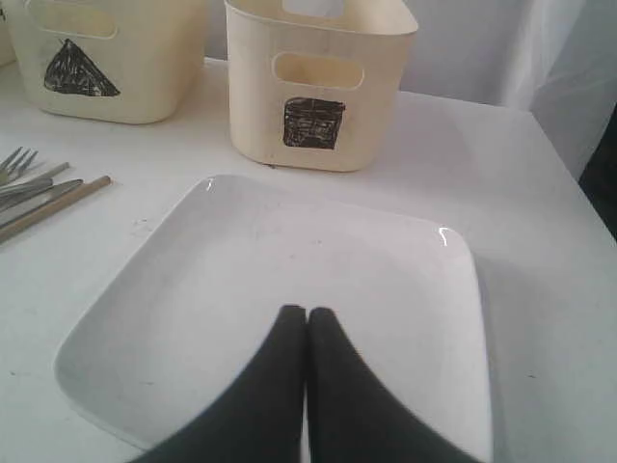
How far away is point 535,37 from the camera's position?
2.295 ft

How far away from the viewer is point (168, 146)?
493mm

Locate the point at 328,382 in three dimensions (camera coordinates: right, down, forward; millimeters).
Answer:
(3, 28, 79)

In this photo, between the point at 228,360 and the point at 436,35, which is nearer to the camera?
the point at 228,360

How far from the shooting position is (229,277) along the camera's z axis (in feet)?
1.154

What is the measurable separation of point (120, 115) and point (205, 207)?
17.8 centimetres

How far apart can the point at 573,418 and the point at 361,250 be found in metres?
0.182

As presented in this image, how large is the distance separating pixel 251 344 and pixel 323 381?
0.784ft

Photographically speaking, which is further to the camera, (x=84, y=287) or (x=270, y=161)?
(x=270, y=161)

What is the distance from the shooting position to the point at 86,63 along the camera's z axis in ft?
1.514

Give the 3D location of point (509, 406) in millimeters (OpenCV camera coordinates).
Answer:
(126, 121, 299)

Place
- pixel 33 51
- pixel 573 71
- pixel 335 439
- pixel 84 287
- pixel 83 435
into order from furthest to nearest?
pixel 573 71
pixel 33 51
pixel 84 287
pixel 83 435
pixel 335 439

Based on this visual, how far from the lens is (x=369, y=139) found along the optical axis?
46.8 cm

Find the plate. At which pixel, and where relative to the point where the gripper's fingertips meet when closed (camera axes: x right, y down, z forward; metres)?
(290,261), offset (-0.015, 0.006, 0.252)

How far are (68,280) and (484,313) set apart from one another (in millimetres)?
302

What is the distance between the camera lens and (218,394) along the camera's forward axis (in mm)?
280

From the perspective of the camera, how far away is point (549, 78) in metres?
0.696

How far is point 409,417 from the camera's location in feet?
0.217
